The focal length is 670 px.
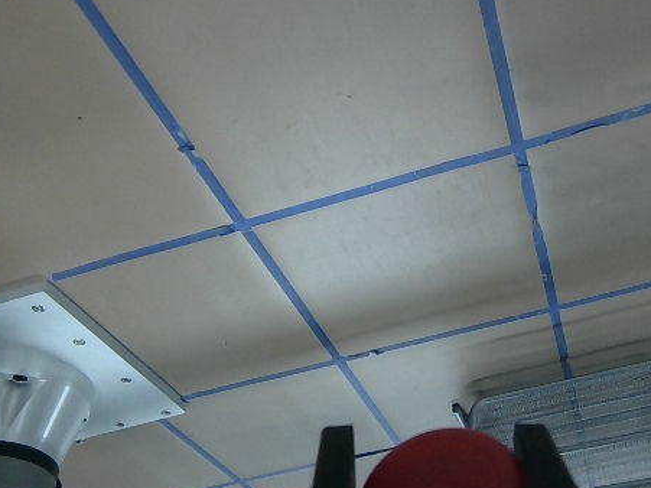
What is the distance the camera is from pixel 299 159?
1.732 feet

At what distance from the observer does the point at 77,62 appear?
459 millimetres

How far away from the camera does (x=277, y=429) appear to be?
86.6cm

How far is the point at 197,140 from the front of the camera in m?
0.51

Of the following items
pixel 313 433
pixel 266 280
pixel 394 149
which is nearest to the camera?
pixel 394 149

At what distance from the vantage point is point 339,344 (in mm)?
727

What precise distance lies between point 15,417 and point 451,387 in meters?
0.47

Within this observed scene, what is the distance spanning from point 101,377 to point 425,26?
50.9 centimetres

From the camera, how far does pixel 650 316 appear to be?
71.0cm

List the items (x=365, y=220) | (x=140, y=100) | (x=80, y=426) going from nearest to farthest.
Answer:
(x=140, y=100), (x=365, y=220), (x=80, y=426)

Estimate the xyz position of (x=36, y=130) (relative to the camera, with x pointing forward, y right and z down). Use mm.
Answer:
(502, -209, -83)

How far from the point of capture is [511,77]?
47.3 cm

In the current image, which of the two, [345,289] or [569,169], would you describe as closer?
[569,169]

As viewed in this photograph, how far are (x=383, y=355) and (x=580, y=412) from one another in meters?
0.27

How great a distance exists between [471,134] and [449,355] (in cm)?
32.2

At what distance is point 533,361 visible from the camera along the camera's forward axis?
2.521 feet

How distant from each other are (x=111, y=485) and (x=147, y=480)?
0.05 metres

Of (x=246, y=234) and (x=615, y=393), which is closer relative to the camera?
(x=246, y=234)

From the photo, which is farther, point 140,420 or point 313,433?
point 313,433

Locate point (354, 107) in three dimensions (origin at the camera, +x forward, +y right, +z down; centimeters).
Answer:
(49.1, 2.1, -10.1)

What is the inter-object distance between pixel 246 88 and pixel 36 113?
149 millimetres

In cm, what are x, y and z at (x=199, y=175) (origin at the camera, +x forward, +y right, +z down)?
(53.9, -9.9, -5.4)

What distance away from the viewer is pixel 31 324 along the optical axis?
657mm
